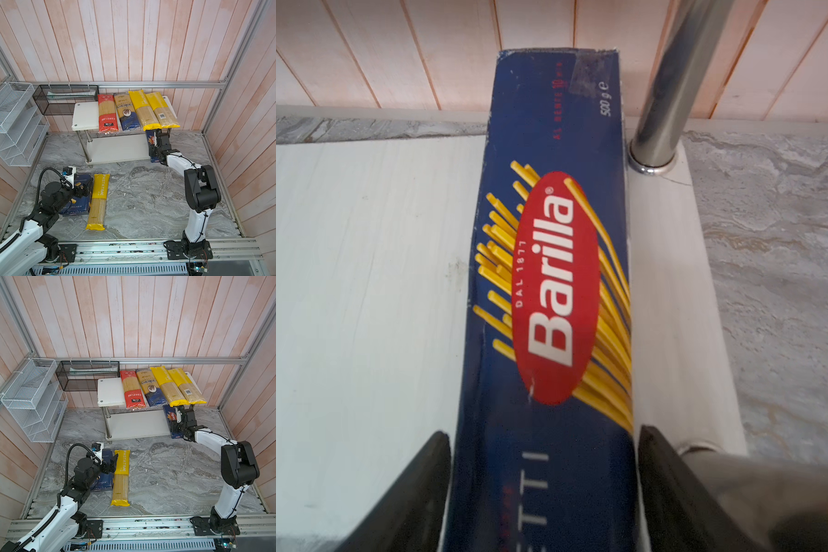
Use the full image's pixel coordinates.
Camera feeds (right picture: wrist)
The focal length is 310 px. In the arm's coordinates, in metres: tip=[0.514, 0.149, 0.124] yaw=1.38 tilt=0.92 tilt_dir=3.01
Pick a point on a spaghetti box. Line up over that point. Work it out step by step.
Spaghetti box: pixel (551, 286)
Spot straight below the gripper: (536, 446)
Gap right in the picture ≈ 0.005 m
Gap up in the picture ≈ 0.048 m
Picture right, in the arm's axes = (cos(yaw), sin(yaw)) = (cos(1.38), sin(1.38)) = (0.190, 0.982)
Picture up, in the arm's axes = (-sin(yaw), cos(yaw)) = (-0.982, 0.190)
Move = gap right · picture right + gap up · picture up = 0.005 · (0.190, 0.982) + 0.048 · (-0.982, 0.190) = (-0.046, 0.014) m
Target = tip + move = (0.514, 0.149) + (-0.046, 0.014) = (0.468, 0.163) m
Length of the move = √((-0.046)² + 0.014²) = 0.048 m
Lined up already (within 0.02 m)? 0.048 ≥ 0.02, so no
